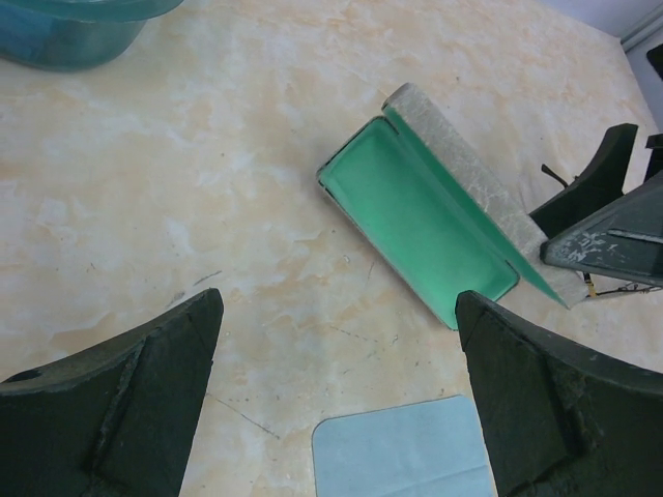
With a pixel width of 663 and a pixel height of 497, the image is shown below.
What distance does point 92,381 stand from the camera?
2.90 inches

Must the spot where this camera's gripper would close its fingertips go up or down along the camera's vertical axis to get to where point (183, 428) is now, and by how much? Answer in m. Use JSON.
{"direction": "down", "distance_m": 0.032}

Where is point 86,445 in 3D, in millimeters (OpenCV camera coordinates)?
(-45, 35, 72)

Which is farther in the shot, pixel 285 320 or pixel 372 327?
pixel 372 327

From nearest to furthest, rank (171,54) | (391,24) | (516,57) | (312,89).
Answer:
(171,54) < (312,89) < (391,24) < (516,57)

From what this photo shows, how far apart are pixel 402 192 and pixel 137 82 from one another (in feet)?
0.640

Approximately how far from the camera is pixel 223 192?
0.899ft

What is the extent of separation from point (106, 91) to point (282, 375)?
0.215 meters

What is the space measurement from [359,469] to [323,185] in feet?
0.611

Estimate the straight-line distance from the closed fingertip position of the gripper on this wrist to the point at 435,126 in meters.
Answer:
0.115

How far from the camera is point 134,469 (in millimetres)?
88

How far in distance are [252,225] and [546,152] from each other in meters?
0.377

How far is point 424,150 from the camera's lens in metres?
0.224

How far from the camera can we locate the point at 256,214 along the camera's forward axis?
279 mm

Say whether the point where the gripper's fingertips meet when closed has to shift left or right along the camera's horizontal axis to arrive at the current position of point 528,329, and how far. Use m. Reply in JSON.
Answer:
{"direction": "right", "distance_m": 0.049}

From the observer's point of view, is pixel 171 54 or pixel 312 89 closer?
pixel 171 54

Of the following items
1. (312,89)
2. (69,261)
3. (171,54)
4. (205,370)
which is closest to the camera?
(205,370)

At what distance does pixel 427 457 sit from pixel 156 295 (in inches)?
8.19

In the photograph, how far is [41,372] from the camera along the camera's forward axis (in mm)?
78

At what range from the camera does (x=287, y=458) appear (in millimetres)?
237

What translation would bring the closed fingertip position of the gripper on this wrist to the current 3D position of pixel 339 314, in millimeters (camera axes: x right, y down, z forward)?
(1, 26, 134)

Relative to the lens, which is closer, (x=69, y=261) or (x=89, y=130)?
(x=69, y=261)

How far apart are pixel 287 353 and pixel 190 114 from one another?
17.8 centimetres

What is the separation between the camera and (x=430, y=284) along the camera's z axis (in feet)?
0.959

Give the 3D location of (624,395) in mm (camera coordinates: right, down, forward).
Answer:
(44, 22, 62)

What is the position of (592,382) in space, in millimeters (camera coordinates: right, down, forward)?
(45, 23, 70)

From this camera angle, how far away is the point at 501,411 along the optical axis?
0.355ft
